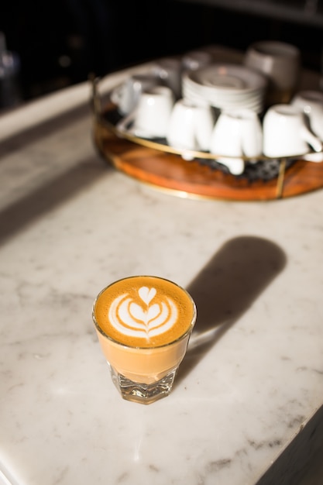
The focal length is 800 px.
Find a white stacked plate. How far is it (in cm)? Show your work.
Position in the image: (226, 87)
Edges: (182, 82), (265, 91)
Size in pixels = √((265 - 182)² + (91 - 82)²) = 83 px
True size ≈ 10.4 cm
Depth = focal length · true size / size in pixels = 800 · 10.4 / 83 = 100.2 cm
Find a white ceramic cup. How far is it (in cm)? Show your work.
Position in the image: (236, 138)
Edges: (230, 171), (243, 109)
Size in pixels = √((243 - 230)² + (171 - 109)²) = 63 px
True size ≈ 7.3 cm
Depth = focal length · true size / size in pixels = 800 · 7.3 / 63 = 92.7 cm
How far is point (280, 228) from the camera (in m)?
0.900
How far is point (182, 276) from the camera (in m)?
0.811
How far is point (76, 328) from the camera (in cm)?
74.7
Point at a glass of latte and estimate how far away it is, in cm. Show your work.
Position in the image: (143, 335)
Edges: (143, 276), (143, 403)
Size in pixels = 403 - 276 = 127 px
True size ≈ 10.6 cm
Depth = focal length · true size / size in pixels = 800 · 10.6 / 127 = 66.8 cm
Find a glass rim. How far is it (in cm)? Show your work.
Position in the image: (139, 346)
Edges: (92, 313), (196, 317)
Size in pixels = √((196 - 92)² + (317 - 313)²) = 104 px
True size ≈ 8.5 cm
Depth = focal length · true size / size in pixels = 800 · 8.5 / 104 = 65.4 cm
